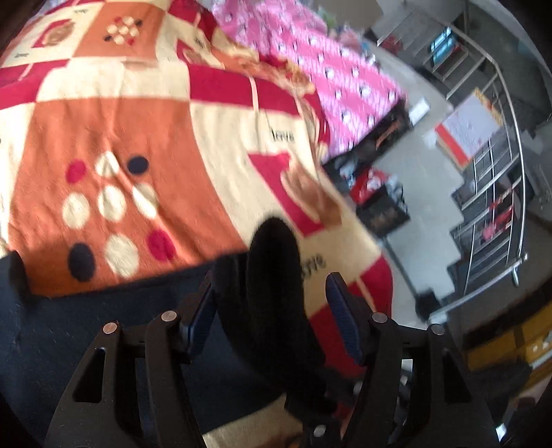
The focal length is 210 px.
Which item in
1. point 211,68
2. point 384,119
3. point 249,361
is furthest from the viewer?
point 384,119

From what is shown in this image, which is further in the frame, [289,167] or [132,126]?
[289,167]

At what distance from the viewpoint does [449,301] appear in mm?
1331

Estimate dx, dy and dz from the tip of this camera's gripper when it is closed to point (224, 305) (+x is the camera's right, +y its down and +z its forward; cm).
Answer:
(-2.5, 0.6, -3.0)

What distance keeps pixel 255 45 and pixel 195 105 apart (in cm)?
83.4

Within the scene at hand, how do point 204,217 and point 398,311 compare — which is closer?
point 204,217

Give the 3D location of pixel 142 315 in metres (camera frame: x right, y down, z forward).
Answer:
(-0.093, 0.064, 0.121)

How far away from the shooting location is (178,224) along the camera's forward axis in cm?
18.7

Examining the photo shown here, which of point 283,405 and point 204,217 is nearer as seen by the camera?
point 283,405

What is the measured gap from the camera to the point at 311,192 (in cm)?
33.2

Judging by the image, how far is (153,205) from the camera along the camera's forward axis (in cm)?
18.1

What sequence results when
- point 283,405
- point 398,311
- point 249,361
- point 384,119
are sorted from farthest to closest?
point 398,311 → point 384,119 → point 283,405 → point 249,361

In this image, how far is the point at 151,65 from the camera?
0.725 ft

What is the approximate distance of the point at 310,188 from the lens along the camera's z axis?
337mm

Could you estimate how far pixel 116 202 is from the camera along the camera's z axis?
15.9 cm

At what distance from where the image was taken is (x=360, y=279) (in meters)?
0.278

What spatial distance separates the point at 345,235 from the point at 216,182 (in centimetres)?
20.5

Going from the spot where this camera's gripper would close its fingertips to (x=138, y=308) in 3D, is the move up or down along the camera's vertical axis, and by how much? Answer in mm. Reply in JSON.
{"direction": "down", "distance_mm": 25}

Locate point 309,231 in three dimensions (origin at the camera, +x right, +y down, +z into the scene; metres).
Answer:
(0.048, 0.007, 0.278)

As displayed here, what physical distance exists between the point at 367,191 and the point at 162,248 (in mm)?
1666

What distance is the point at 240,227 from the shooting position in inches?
8.85

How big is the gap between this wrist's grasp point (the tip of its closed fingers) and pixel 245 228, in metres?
0.106

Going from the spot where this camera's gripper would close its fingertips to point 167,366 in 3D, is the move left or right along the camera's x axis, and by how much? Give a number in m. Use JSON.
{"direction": "left", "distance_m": 0.033}

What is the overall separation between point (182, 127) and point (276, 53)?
0.938m

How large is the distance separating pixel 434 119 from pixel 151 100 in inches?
72.76

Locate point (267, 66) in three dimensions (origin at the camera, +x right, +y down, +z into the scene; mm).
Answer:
(-26, -688, 732)

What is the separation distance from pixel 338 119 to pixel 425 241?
1349 millimetres
